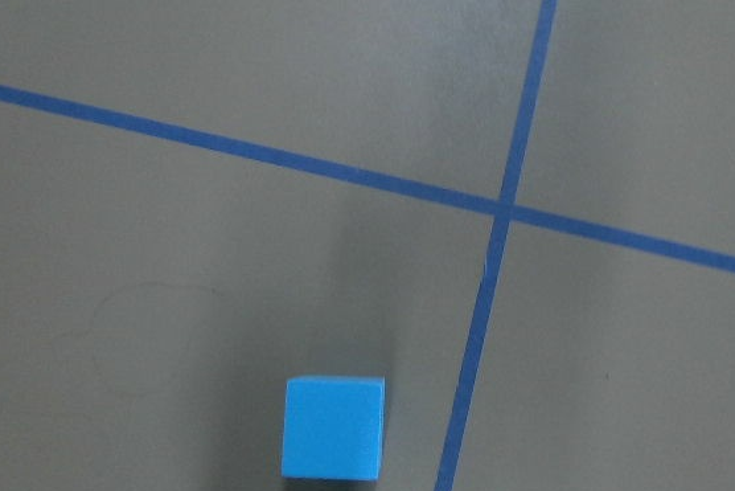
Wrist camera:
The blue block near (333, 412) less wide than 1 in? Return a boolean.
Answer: False
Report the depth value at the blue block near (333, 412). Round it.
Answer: The camera is 32 cm from the blue block near (333, 412).
